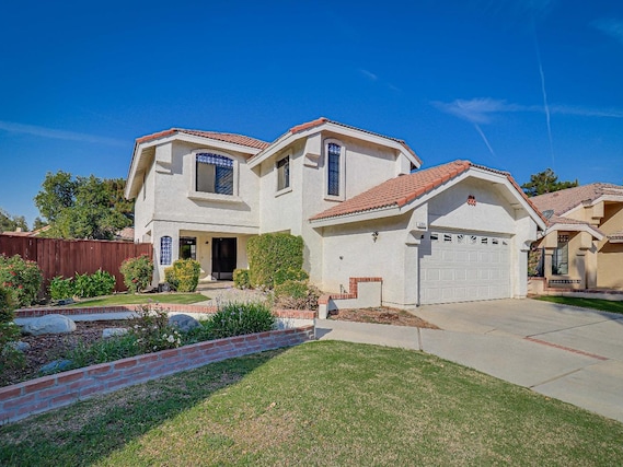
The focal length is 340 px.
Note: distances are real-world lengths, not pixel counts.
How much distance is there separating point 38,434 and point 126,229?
34594mm

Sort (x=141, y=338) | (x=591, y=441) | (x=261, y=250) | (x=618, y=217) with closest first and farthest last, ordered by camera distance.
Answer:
(x=591, y=441)
(x=141, y=338)
(x=261, y=250)
(x=618, y=217)

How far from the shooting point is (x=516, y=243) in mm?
14823

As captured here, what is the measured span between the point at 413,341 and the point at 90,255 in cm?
1348

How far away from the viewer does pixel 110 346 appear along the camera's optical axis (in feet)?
17.9

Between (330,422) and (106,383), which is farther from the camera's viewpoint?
(106,383)

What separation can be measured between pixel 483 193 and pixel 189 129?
1407 centimetres

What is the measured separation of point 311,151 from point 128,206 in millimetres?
28275

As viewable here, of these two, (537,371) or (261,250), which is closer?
(537,371)

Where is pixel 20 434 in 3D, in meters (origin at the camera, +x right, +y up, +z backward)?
(-2.90, -2.01, -3.49)

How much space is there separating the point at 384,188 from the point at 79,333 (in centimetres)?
1171

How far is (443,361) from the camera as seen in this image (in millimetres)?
6273

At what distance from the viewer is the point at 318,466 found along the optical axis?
10.1ft

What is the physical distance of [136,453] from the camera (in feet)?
10.4

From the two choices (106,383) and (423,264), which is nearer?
(106,383)

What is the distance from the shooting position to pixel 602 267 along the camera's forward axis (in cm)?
1989

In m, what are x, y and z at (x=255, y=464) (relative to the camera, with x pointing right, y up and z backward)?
(-0.50, -2.05, -3.07)

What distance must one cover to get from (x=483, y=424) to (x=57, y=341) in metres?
7.34

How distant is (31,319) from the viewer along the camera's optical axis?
306 inches

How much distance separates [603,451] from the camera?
11.4 ft

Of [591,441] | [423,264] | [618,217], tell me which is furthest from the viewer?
[618,217]

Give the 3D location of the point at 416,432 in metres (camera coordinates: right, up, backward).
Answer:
(1.12, -2.11, -3.64)

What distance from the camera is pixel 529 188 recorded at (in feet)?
142
